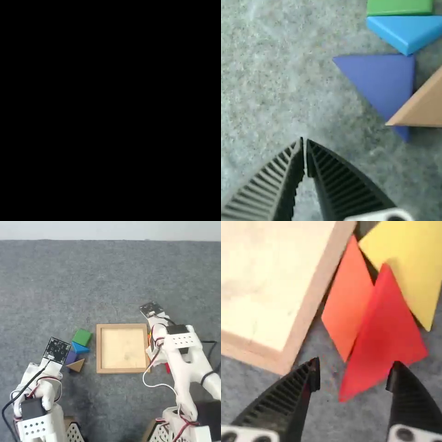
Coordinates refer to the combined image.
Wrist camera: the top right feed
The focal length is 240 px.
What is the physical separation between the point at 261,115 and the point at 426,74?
0.312ft

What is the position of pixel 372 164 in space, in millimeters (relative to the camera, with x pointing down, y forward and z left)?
(29, 132, -22)

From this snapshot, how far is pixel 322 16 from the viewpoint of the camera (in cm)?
14.3

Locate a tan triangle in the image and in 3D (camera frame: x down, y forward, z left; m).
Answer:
[430, 103], at (-0.003, 0.117, -0.046)

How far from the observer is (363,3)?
13.9 cm

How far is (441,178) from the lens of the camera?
125 millimetres

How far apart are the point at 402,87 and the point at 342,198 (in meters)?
0.066

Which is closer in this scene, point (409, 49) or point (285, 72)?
point (409, 49)

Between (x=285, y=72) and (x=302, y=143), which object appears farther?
(x=285, y=72)

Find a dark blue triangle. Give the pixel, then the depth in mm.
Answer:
[380, 80], 128 mm

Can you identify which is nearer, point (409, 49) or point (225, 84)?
point (409, 49)

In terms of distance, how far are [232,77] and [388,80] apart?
3.77 inches

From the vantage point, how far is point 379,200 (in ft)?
0.280

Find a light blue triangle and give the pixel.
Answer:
[411,30]

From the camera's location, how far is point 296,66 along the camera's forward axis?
14.4 centimetres

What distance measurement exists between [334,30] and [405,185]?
0.093 meters

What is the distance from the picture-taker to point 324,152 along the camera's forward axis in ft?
0.374

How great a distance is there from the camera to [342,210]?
0.083m

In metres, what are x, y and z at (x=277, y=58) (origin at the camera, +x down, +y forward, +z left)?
(-0.031, 0.147, 0.033)

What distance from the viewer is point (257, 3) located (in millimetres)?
153
